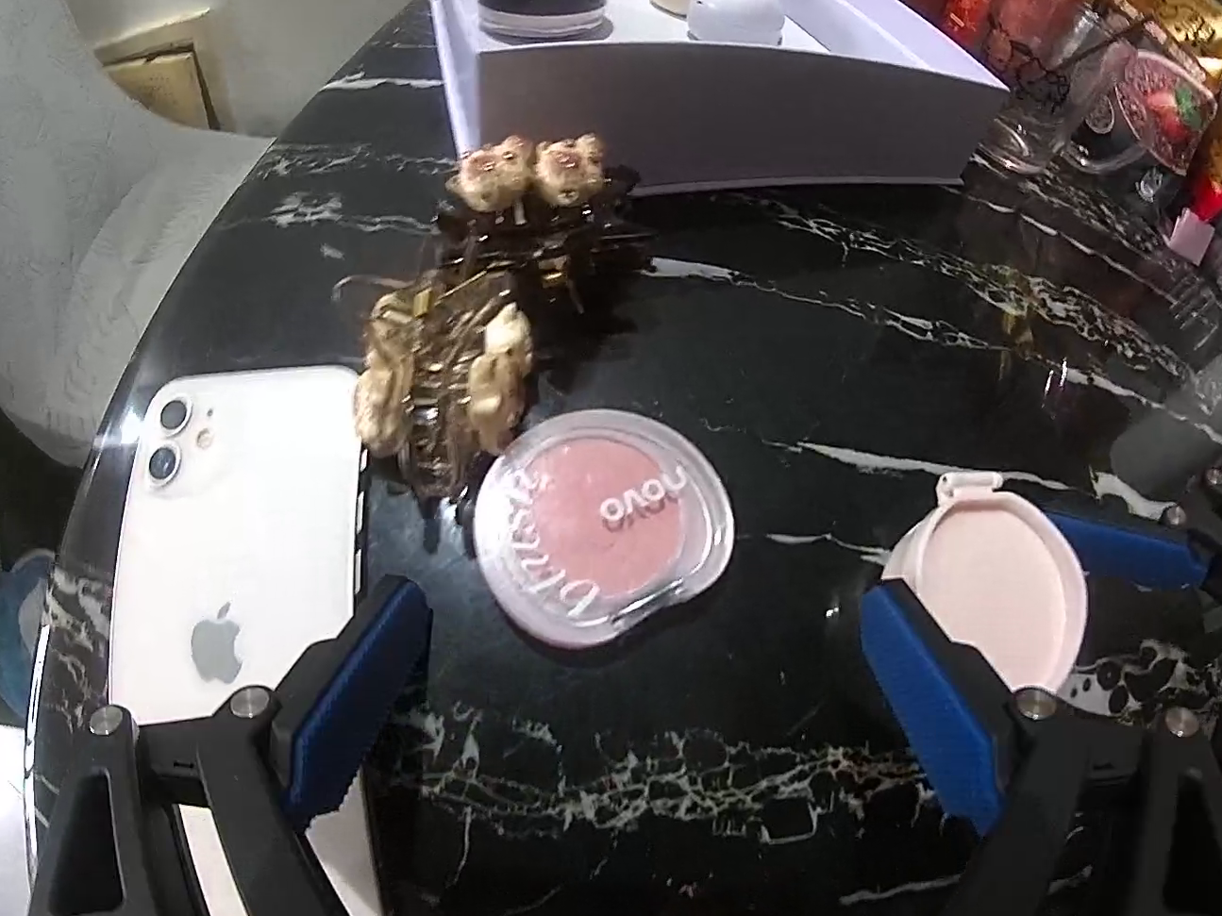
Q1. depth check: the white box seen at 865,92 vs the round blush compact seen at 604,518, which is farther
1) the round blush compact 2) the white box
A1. 2

